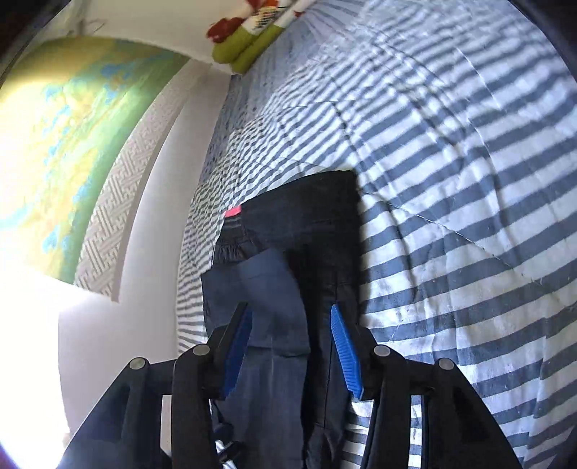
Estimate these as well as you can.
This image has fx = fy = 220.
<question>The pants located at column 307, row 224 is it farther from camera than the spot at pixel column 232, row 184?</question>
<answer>Nope</answer>
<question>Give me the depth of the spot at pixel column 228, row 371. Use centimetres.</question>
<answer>7.4 centimeters</answer>
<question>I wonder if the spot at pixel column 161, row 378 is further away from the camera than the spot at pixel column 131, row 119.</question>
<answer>Nope</answer>
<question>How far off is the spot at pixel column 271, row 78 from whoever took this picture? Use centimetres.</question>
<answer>44.7 centimeters</answer>
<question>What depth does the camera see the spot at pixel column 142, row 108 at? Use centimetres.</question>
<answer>66.9 centimeters</answer>
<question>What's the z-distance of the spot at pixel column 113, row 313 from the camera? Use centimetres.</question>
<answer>47.2 centimeters</answer>
